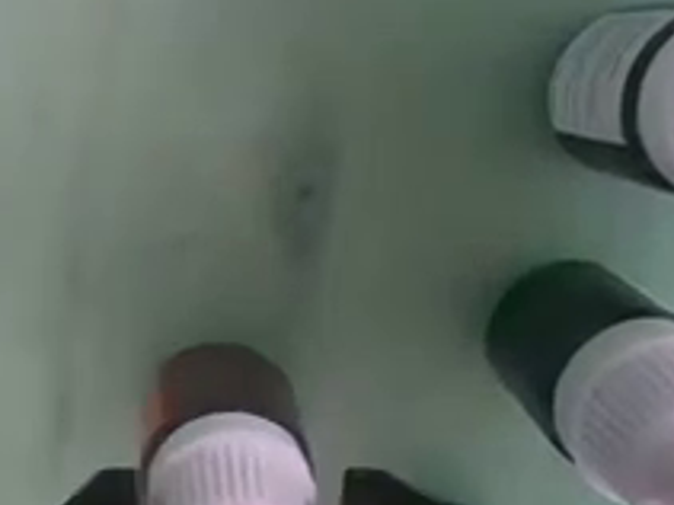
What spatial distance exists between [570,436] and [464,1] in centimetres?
5.2

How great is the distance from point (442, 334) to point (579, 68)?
35 millimetres

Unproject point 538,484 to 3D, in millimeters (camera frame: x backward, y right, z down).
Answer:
(-140, 26, 31)

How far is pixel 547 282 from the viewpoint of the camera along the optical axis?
129mm

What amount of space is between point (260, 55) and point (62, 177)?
28mm

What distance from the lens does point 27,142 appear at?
12.2 centimetres

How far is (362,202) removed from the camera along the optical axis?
0.130 metres

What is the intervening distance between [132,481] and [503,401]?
5.7 cm

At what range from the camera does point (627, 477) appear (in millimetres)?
98

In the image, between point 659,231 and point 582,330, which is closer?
point 582,330

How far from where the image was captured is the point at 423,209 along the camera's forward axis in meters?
0.131

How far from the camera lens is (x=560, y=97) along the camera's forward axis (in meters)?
0.125

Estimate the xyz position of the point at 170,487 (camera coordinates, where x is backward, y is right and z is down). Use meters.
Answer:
(-0.093, -0.015, 0.021)

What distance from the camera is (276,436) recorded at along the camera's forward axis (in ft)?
0.327

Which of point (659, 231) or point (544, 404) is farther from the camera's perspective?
point (659, 231)

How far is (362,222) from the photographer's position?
13.0 cm

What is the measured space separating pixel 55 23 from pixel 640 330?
0.072 metres

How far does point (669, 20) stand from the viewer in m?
0.106

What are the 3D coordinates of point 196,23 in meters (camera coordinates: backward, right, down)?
(-0.122, -0.017, -0.026)

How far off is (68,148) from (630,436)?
0.229 feet
